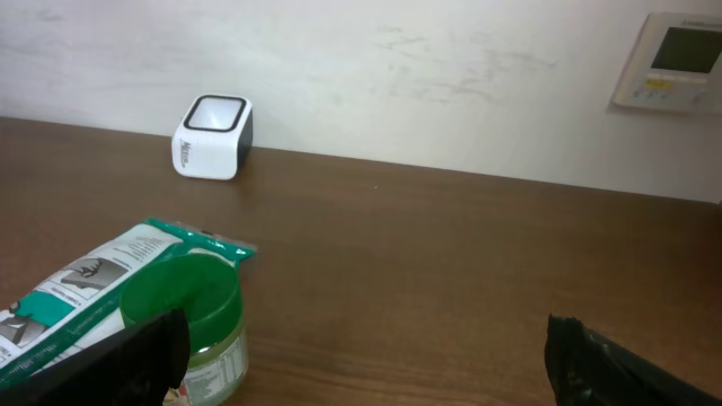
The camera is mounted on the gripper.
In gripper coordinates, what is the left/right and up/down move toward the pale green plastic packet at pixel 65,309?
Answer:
To line the gripper up with the pale green plastic packet at pixel 65,309 in its own frame, it should move 22.2 centimeters left and 11.8 centimeters down.
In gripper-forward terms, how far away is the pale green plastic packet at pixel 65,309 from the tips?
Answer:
Roughly 14.3 centimeters.
